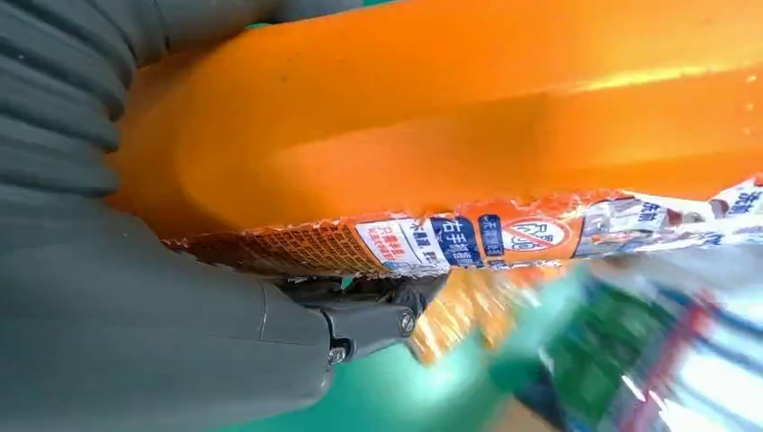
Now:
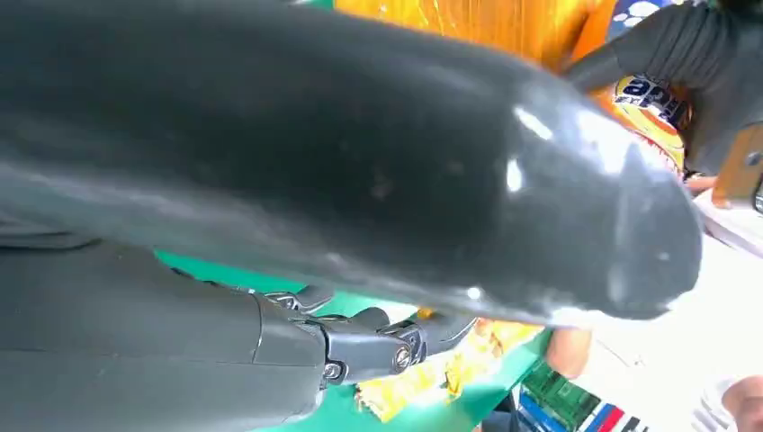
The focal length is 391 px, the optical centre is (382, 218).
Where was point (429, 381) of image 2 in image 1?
[468, 324]
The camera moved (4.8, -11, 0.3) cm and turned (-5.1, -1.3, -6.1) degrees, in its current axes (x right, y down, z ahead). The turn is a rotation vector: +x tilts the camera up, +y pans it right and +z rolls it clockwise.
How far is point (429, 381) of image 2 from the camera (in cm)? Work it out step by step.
Same point in image 1: (468, 324)
Lens distortion: small
Without the rotation = (468, 324) rotated by (5.1, 1.3, 6.1) degrees = (466, 297)
Shift in y = 297 - 381 = -84 px
Pixels from centre = 297 - 218 = 79 px
Depth = (focal length * move down - pixels from centre * move ahead) / shift = (391 * (-11) - 79 * 0.3) / (-84) = (-4301 - 23.7) / (-84) = -4324.7 / (-84) = 51.5 cm
